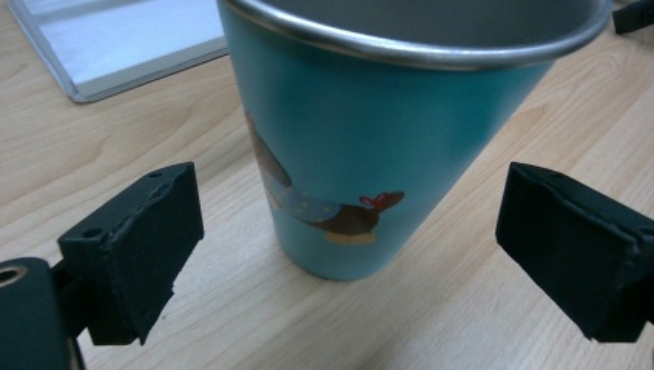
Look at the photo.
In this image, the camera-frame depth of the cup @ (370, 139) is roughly 6.8 centimetres.
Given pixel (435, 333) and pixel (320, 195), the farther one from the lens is pixel (435, 333).
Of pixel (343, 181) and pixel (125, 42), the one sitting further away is pixel (125, 42).
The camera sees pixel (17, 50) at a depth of 22.2 centimetres.
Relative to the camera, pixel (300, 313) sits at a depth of 13.4 centimetres.
